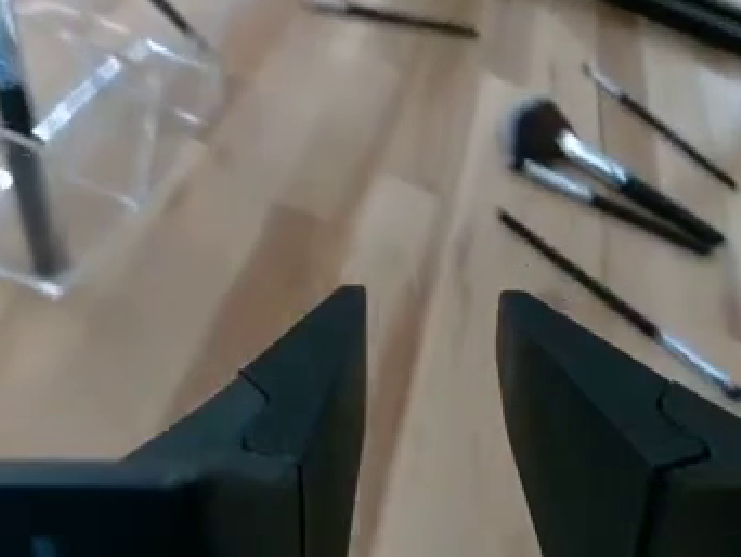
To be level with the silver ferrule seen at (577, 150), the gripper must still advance 33.0 cm.
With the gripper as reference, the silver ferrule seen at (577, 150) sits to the right.
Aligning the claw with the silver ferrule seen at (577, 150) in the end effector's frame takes 11.1 cm to the right and 6.4 cm down.
